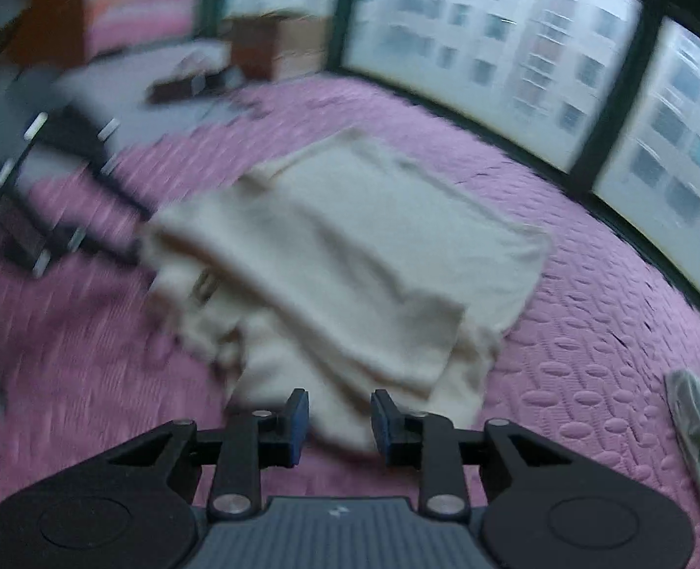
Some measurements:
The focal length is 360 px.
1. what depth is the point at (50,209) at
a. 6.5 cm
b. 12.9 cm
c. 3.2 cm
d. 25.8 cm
d
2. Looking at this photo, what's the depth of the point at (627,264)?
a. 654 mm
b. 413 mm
b
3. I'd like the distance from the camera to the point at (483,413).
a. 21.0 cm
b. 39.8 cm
a
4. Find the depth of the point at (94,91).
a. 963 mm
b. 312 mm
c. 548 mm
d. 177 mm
c
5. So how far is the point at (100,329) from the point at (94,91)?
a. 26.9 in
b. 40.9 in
a
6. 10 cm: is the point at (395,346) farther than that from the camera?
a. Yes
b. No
a
